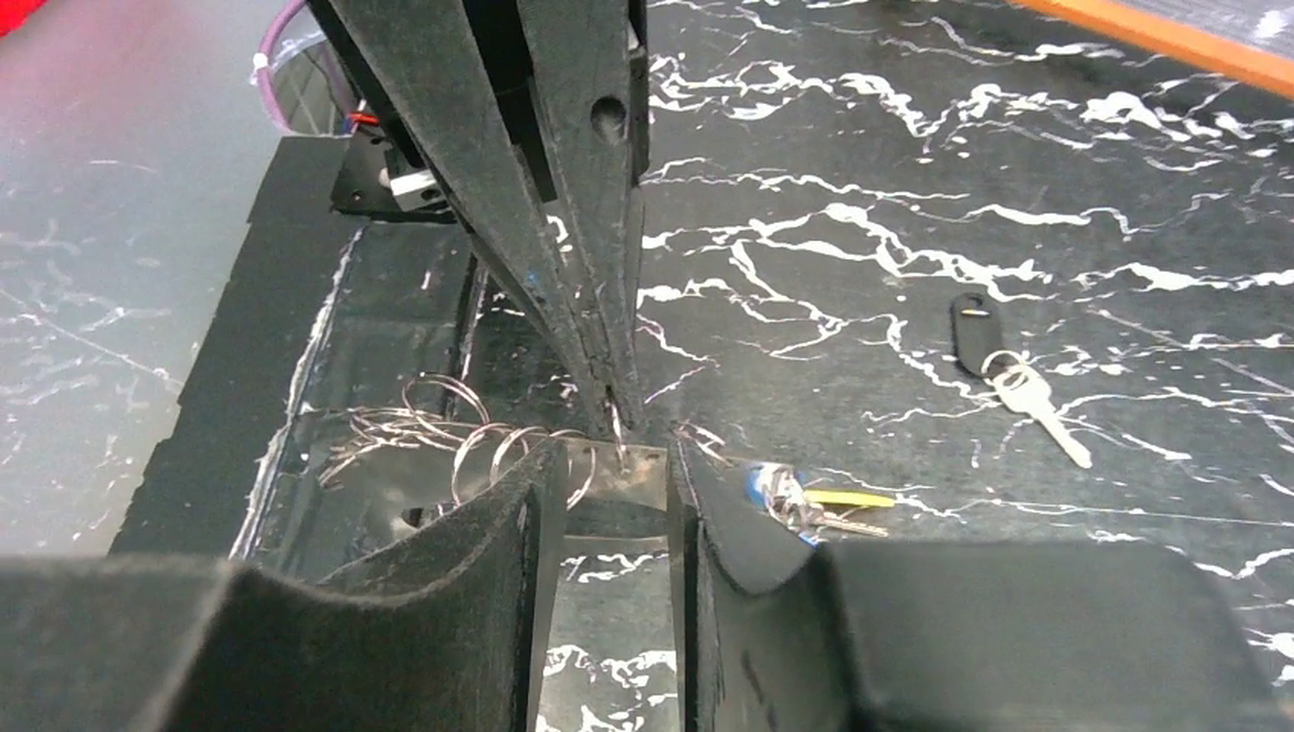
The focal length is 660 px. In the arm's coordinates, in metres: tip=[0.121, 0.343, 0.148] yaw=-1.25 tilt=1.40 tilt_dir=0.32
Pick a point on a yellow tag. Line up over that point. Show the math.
Yellow tag: pixel (820, 496)
Where the gripper would land: (625, 584)
Gap right in the picture ≈ 0.082 m
Gap up in the picture ≈ 0.035 m
Picture right, in the arm's axes = (cos(yaw), sin(yaw)) = (cos(-1.25), sin(-1.25)) = (0.315, -0.949)
Picture up, in the arm's axes = (-sin(yaw), cos(yaw)) = (0.949, 0.315)
Move = gap right · picture right + gap up · picture up = 0.082 · (0.315, -0.949) + 0.035 · (0.949, 0.315) = (0.059, -0.067) m
Target = tip + move = (0.121, 0.343) + (0.059, -0.067) = (0.180, 0.276) m
Length of the move = √(0.059² + (-0.067)²) = 0.089 m
Lined up already (within 0.02 m)? 0.089 ≥ 0.02, so no
